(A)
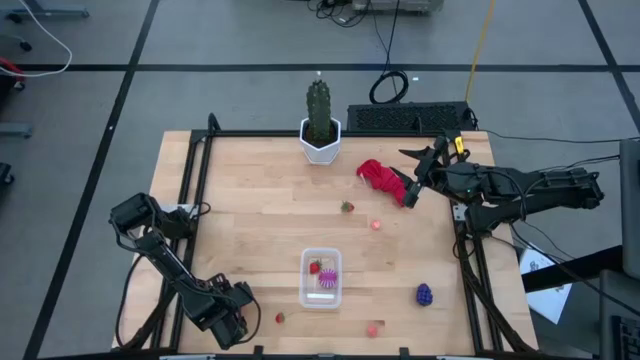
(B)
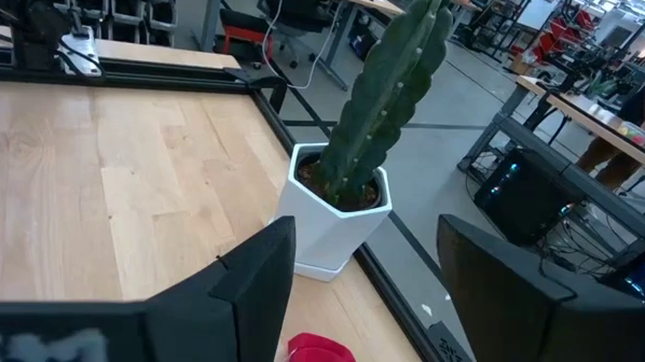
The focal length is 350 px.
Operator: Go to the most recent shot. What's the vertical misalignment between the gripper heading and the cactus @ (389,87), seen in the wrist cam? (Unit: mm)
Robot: Estimate: 12 mm up.
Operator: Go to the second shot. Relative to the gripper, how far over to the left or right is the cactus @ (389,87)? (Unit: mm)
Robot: Probably 45 mm right.
